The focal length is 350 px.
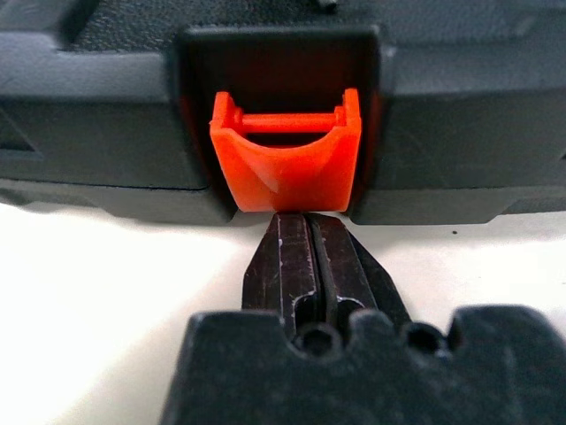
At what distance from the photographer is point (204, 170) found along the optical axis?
0.229 feet

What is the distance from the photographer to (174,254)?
0.11 m

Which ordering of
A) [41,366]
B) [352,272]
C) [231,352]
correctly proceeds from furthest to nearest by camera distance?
1. [41,366]
2. [352,272]
3. [231,352]

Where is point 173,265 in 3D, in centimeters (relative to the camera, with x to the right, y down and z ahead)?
(-3.2, 1.7, 10.5)

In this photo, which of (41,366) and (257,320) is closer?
(257,320)

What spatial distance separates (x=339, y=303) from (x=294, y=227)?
2.8 cm

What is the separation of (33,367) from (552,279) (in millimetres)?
143

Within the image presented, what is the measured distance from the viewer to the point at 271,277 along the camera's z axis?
0.234ft

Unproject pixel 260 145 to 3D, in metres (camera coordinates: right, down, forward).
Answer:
(-0.004, -0.012, 0.069)

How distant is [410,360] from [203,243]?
2.81 inches

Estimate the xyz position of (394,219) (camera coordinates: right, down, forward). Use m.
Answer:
(0.028, 0.003, 0.086)

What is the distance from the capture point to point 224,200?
0.275 feet

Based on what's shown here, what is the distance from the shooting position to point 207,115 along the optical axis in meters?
0.07

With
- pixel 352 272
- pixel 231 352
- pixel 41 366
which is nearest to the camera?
pixel 231 352

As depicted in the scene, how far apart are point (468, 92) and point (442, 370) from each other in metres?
0.04

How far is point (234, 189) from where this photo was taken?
8.1 centimetres

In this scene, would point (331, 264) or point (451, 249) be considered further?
point (451, 249)

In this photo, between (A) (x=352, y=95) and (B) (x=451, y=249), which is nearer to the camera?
(A) (x=352, y=95)

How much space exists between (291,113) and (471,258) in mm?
67

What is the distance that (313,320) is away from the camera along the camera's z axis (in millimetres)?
66

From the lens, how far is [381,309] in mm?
67

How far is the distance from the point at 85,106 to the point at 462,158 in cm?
6.7

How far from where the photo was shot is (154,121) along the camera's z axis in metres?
0.06
